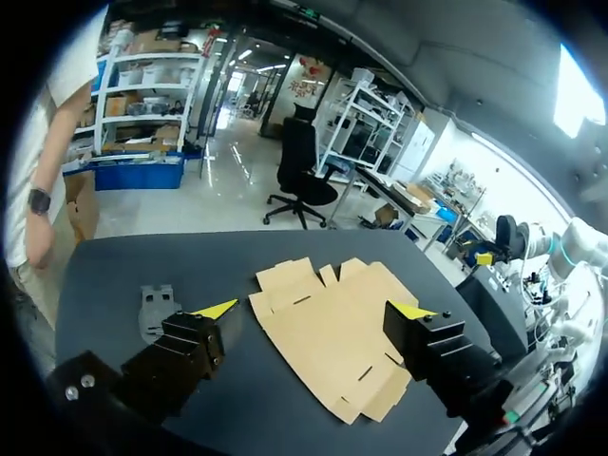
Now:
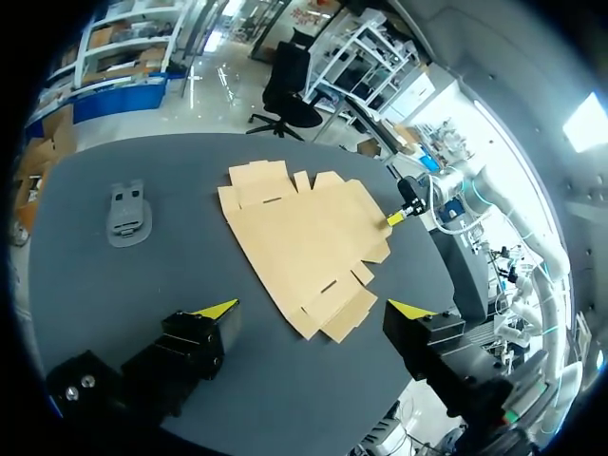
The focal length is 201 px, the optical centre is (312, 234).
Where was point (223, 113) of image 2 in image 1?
[242, 192]
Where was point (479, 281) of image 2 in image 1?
[513, 316]
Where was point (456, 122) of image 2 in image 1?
[461, 161]
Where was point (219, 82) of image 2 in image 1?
[234, 161]
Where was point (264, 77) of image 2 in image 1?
[276, 154]
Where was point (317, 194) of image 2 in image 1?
[344, 285]
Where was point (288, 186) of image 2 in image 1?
[315, 283]
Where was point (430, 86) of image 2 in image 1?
[430, 133]
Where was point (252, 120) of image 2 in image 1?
[270, 201]
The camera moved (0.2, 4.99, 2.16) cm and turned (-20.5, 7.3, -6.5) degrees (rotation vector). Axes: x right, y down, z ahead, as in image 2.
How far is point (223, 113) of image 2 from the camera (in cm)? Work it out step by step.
In image 1: (242, 192)
Lens distortion: too large to triangulate
Depth by eye ≈ 160.3 cm
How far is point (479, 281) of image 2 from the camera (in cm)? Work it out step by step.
In image 1: (513, 316)
Lens distortion: too large to triangulate
Depth by eye ≈ 102.0 cm
